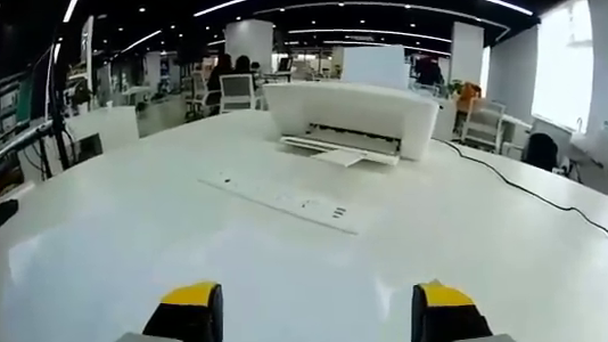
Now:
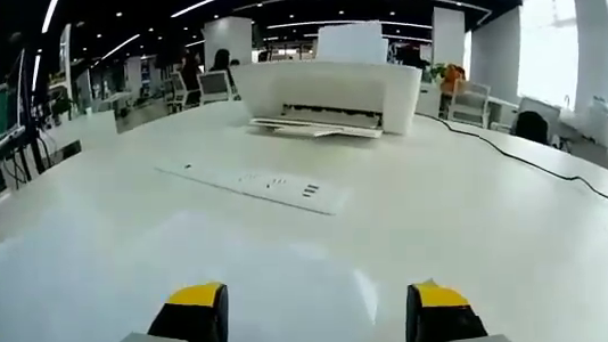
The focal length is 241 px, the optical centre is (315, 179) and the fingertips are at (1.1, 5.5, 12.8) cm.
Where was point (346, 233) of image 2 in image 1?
[367, 250]
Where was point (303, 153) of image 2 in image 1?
[327, 174]
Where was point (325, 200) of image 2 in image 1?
[348, 220]
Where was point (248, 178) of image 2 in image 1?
[275, 194]
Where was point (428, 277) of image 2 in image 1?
[434, 278]
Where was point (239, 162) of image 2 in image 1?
[266, 177]
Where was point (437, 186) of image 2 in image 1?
[445, 213]
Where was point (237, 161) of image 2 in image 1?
[264, 176]
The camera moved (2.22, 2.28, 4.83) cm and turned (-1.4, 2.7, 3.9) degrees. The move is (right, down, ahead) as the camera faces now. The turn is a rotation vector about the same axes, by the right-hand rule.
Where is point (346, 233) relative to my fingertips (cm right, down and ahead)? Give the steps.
Same point in image 1: (367, 250)
Lens distortion: too large to triangulate
Depth by eye ≈ 20.5 cm
Right of the camera = (x − centre x) × depth ÷ focal length = (346 − 315) × 20.5 ÷ 241 = 2.6 cm
Down from the camera = (y − centre y) × depth ÷ focal length = (233 − 179) × 20.5 ÷ 241 = 4.6 cm
Offset = (right, down, depth) − fingertips = (2.6, 4.6, 20.5) − (1.1, 5.5, 12.8) = (1.5, -0.9, 7.7) cm
Between the fingers? no
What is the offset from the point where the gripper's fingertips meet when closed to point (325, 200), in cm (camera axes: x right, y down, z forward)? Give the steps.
Same point in image 1: (348, 220)
Lens distortion: too large to triangulate
Depth by eye ≈ 25.2 cm
Right of the camera = (x − centre x) × depth ÷ focal length = (325 − 315) × 25.2 ÷ 241 = 1.0 cm
Down from the camera = (y − centre y) × depth ÷ focal length = (200 − 179) × 25.2 ÷ 241 = 2.2 cm
Offset = (right, down, depth) − fingertips = (1.0, 2.2, 25.2) − (1.1, 5.5, 12.8) = (-0.1, -3.3, 12.4) cm
Between the fingers? no
